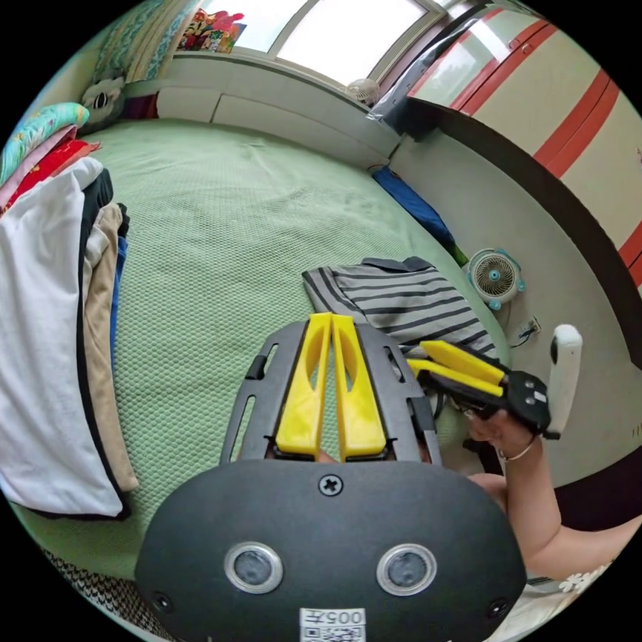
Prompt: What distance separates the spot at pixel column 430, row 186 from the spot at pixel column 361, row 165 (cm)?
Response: ~53.7 cm

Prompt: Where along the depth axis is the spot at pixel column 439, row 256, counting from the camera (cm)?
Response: ~85.5 cm

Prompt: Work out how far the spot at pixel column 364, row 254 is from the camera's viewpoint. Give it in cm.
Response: ~52.6 cm

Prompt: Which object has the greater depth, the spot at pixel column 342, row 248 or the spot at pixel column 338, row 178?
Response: The spot at pixel column 338, row 178

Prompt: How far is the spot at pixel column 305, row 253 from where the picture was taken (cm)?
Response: ~42.3 cm

